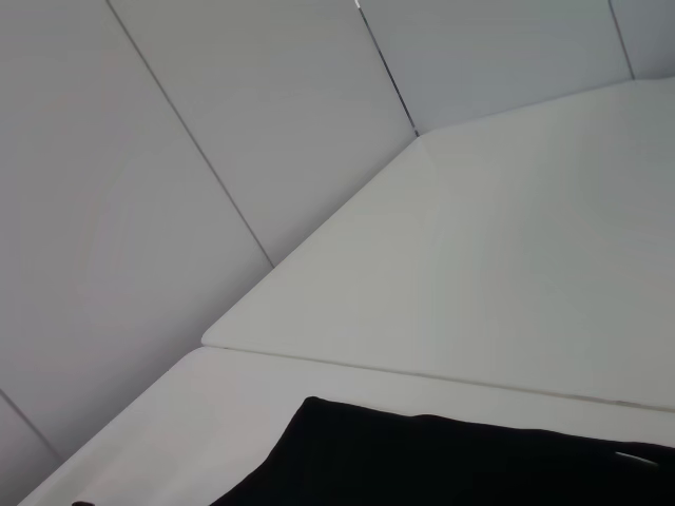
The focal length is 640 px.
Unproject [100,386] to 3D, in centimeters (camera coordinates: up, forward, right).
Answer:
(-17.0, 82.9, -31.3)

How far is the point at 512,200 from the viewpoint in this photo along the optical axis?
0.746m

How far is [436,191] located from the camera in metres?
0.891

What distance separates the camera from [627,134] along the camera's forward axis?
74.1 centimetres

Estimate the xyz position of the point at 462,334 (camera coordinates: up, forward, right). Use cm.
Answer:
(-7.1, 56.6, 10.5)

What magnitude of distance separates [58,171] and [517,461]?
2.084 ft

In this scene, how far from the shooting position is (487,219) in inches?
28.88

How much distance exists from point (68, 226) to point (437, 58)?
0.605 meters

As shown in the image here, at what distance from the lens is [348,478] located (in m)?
0.479

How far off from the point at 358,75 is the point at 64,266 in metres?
0.550

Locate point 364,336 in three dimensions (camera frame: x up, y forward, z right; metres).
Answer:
(-0.083, 0.647, 0.021)

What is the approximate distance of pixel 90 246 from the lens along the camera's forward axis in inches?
32.02

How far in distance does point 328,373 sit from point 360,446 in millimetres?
127

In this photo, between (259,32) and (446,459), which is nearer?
(446,459)

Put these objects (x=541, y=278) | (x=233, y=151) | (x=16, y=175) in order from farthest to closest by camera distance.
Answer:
(x=233, y=151), (x=16, y=175), (x=541, y=278)

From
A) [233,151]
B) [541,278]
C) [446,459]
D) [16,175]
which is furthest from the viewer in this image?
[233,151]

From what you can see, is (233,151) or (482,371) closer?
(482,371)

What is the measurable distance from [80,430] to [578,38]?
32.53 inches

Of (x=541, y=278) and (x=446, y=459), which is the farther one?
(x=541, y=278)

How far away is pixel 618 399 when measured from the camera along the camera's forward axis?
0.418 m

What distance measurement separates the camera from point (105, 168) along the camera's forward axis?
2.691 ft

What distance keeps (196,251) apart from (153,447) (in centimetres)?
31.0

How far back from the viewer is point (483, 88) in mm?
1004
